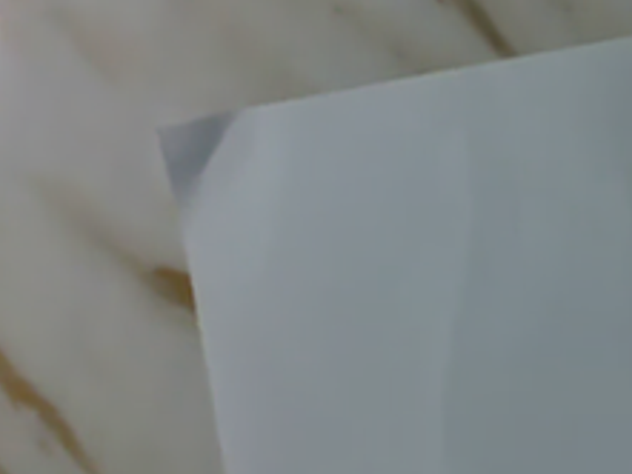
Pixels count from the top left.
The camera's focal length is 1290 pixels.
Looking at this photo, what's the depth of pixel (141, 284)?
47 centimeters
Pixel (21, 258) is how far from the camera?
48 centimeters
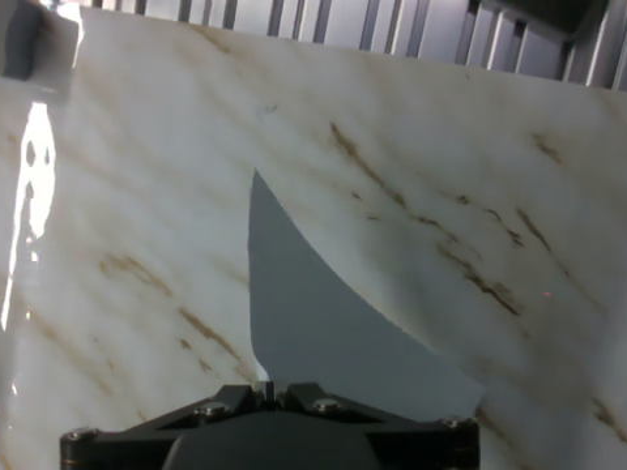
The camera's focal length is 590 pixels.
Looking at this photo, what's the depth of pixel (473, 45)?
49 centimeters
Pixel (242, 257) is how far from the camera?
53 centimeters
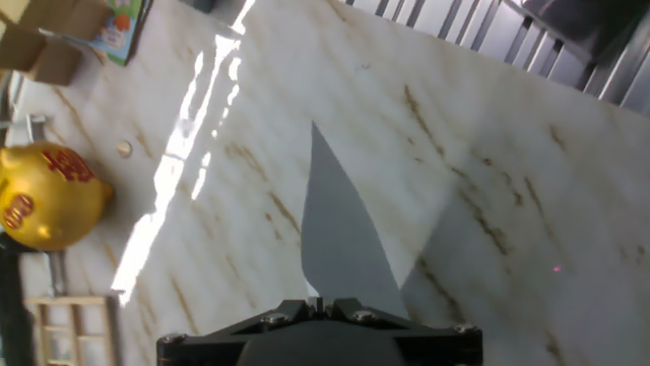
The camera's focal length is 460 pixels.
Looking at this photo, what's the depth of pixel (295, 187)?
59 centimeters
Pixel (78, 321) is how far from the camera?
69 centimeters
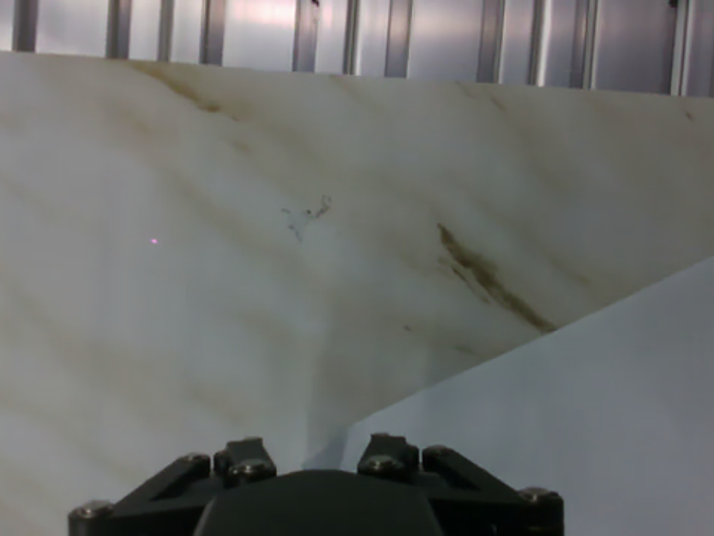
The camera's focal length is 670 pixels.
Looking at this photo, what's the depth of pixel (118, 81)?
28 centimeters
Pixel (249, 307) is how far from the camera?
29 centimeters
